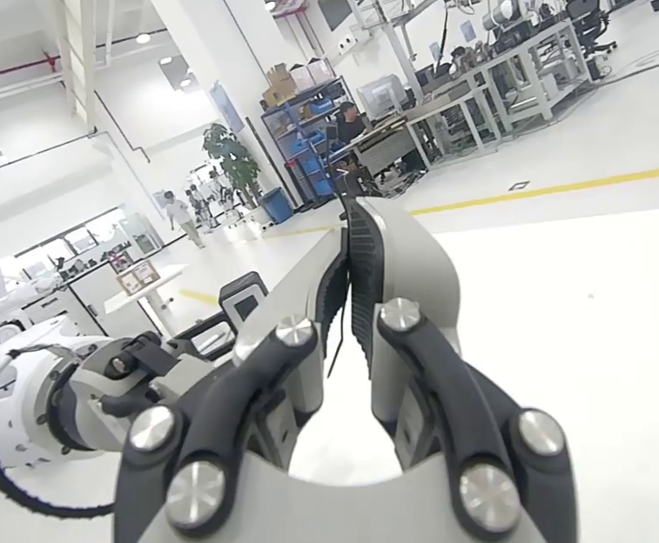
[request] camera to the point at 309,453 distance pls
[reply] As far as I can tell, the point at 309,453 is 41.9 cm from the camera.
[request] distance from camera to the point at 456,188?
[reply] Relative to the camera, the point at 456,188 sits at a depth of 325.7 cm.
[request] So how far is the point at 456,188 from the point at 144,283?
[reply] A string stretched from the point at 456,188 to the point at 144,283 would measure 257.8 cm.
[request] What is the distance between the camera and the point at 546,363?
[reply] As far as I can tell, the point at 546,363 is 35.1 cm from the camera.
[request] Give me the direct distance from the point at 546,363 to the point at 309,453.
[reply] The real-world distance between the point at 546,363 and the point at 309,453 is approximately 24.6 cm.
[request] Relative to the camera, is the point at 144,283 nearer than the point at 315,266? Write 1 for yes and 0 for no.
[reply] 0
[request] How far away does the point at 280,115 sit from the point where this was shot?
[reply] The distance from the camera to the point at 280,115 is 460.0 cm.
